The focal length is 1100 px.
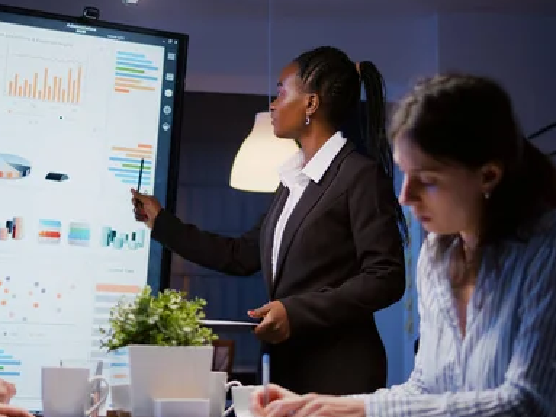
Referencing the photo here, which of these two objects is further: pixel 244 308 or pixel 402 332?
pixel 244 308

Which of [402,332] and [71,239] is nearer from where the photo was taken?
[71,239]

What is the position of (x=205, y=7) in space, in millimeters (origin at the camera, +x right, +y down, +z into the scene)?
(-449, -1239, 6825)

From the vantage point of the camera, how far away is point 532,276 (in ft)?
5.26

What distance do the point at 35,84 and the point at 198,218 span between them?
7.51m

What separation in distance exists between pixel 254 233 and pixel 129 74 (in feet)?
2.05

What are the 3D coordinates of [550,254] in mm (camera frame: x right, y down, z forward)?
(393, 67, 1601)

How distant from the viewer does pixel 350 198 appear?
291 centimetres

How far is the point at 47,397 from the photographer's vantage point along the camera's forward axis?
5.96 feet

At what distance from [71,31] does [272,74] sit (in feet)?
11.7

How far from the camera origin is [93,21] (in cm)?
340

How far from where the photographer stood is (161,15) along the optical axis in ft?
22.2

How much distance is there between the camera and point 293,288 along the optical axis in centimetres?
292

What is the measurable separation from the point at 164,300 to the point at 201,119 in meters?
7.99

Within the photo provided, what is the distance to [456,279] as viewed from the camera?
1.79 m

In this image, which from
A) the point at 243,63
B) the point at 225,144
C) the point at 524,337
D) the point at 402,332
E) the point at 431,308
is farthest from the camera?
the point at 225,144

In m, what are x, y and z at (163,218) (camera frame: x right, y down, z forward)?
(-0.35, 0.03, 3.31)

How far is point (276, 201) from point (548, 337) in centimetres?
168

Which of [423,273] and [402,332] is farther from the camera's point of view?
[402,332]

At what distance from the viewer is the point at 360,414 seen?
1.57 metres

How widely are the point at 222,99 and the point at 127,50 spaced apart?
221 inches

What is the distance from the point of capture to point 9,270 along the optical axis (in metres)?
3.18

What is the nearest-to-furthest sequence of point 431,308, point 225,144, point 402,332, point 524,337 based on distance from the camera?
point 524,337 < point 431,308 < point 402,332 < point 225,144
